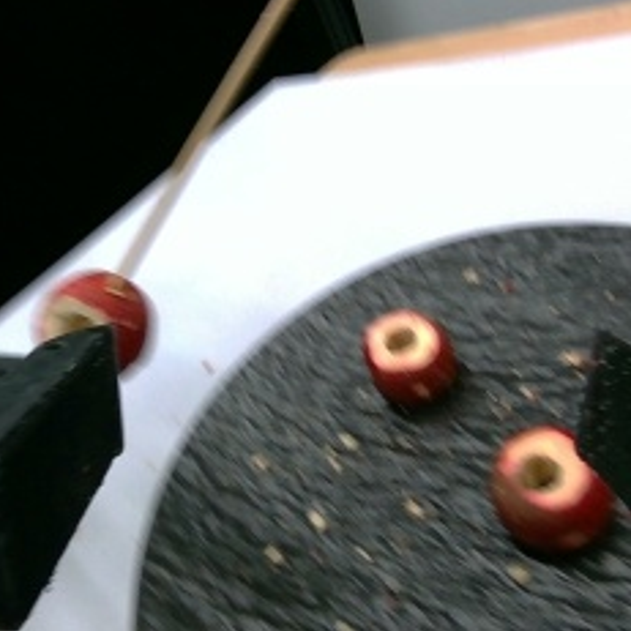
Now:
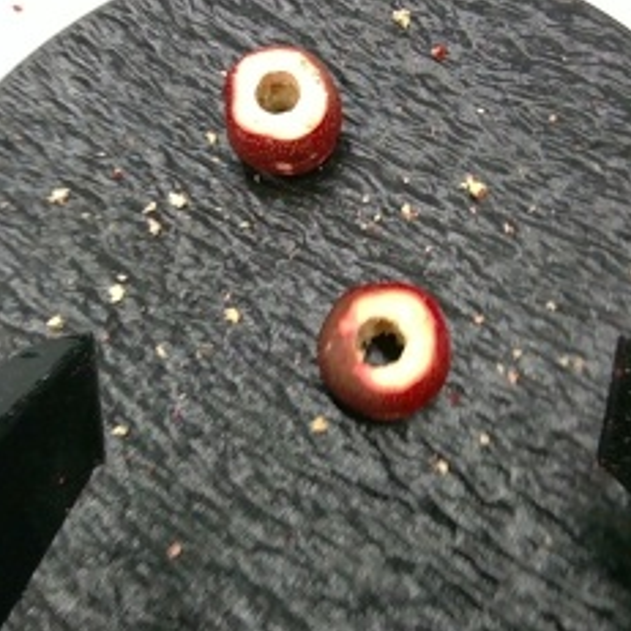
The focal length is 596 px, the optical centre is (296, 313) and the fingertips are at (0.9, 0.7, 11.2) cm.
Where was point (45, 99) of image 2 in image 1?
[239, 409]
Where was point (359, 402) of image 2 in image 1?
[541, 529]
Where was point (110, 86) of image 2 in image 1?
[283, 388]
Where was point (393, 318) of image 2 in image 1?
[541, 451]
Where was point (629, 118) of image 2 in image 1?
out of view
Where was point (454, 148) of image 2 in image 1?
[545, 340]
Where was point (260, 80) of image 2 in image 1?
[385, 334]
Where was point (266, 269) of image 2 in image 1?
[431, 469]
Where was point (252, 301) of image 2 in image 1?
[428, 495]
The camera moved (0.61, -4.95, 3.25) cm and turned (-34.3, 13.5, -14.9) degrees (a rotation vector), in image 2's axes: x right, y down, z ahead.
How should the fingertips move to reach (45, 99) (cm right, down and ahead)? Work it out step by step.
In image 1: (239, 409)
Lens distortion: small
With the camera's turn undone = (239, 409) rotated by (34.3, -13.5, 14.9) degrees = (100, -13)
Parallax in y = -13 - 99 = -112 px
Pixels from centre = -13 - 313 = -326 px
Depth = (focal length · move down - pixels from centre · move ahead) / parallax = (596 · (-4.95) - (-326) · 3.25) / (-112) = (-2950.2 - (-1059.5)) / (-112) = -1890.7 / (-112) = 16.9 cm
Right of the camera = (x - centre x) · depth / focal length = (45 - 296) · 16.9 / 596 = -7.1 cm
Down from the camera = (y - centre y) · depth / focal length = (99 - 313) · 16.9 / 596 = -6.1 cm
From the fingertips = (right, down, depth) - fingertips = (-7.1, -6.1, 16.9) - (0.9, 0.7, 11.2) = (-8.0, -6.8, 5.7) cm
Between the fingers? no
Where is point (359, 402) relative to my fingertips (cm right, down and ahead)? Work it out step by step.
In image 1: (541, 529)
Lens distortion: small
With the camera's turn undone = (541, 529) rotated by (34.3, -13.5, 14.9) degrees = (367, 194)
Parallax in y = 194 - 402 = -208 px
Pixels from centre = 194 - 313 = -119 px
Depth = (focal length · move down - pixels from centre · move ahead) / parallax = (596 · (-4.95) - (-119) · 3.25) / (-208) = (-2950.2 - (-386.75)) / (-208) = -2563.45 / (-208) = 12.3 cm
Right of the camera = (x - centre x) · depth / focal length = (359 - 296) · 12.3 / 596 = 1.3 cm
Down from the camera = (y - centre y) · depth / focal length = (402 - 313) · 12.3 / 596 = 1.8 cm
From the fingertips = (right, down, depth) - fingertips = (1.3, 1.8, 12.3) - (0.9, 0.7, 11.2) = (0.4, 1.1, 1.1) cm
Between the fingers? maybe
